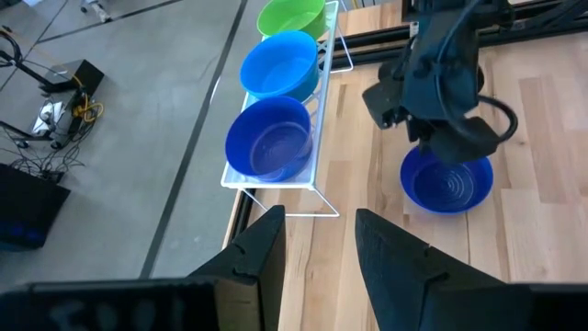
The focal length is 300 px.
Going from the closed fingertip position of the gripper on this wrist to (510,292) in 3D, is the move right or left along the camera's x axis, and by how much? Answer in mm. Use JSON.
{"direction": "right", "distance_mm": 19}

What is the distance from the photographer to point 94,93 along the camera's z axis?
2.888m

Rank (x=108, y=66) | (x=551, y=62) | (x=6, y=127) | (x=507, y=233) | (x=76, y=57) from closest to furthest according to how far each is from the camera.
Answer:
(x=507, y=233)
(x=551, y=62)
(x=6, y=127)
(x=108, y=66)
(x=76, y=57)

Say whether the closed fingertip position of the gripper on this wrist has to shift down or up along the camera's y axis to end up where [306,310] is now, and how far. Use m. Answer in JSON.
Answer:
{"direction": "down", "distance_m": 0.195}

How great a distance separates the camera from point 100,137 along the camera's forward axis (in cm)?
249.9

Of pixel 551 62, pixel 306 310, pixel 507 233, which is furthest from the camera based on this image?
pixel 551 62

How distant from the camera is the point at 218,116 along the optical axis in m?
2.043

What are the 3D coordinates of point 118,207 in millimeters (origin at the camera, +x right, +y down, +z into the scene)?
(-1203, 265, 2003)

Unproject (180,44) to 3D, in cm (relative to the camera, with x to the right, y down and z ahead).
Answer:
(-106.1, -113.0, 270.5)

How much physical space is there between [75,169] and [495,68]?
2.873 m

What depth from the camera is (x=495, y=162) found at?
1.444 feet

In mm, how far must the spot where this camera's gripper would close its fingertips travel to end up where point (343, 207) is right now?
398

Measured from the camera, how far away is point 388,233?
3.30 inches

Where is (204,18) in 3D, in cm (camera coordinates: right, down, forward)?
(-85.9, -139.2, 275.7)

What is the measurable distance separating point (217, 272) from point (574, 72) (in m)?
0.621

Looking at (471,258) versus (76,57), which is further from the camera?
(76,57)

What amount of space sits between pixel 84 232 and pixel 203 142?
3.395ft

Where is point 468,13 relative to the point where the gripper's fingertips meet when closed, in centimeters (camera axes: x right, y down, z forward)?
(12.7, -14.3, 12.6)

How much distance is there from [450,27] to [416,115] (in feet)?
0.266

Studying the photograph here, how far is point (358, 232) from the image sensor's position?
10.2cm

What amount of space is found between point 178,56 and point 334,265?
2.676 meters

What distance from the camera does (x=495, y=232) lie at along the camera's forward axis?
40.0cm

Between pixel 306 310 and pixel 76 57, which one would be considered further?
pixel 76 57

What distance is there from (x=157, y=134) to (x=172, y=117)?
169 mm

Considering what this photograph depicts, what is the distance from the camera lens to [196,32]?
106.19 inches

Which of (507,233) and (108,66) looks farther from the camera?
(108,66)

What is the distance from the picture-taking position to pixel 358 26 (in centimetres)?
67.7
